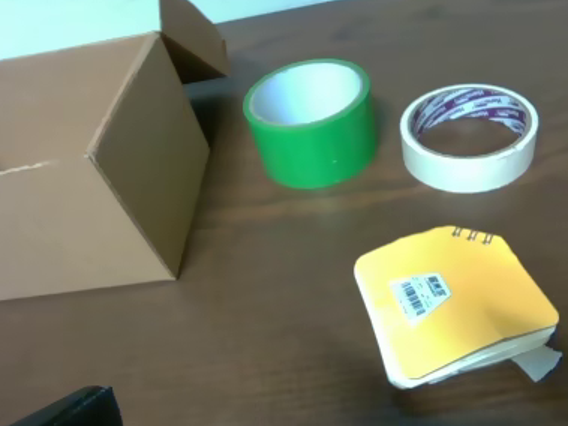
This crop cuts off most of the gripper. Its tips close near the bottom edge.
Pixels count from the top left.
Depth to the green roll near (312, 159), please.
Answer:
roughly 31.6 centimetres
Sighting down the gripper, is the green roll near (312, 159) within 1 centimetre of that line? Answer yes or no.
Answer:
no
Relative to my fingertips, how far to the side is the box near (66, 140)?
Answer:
left 21.5 centimetres
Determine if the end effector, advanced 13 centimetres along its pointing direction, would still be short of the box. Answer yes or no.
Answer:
yes
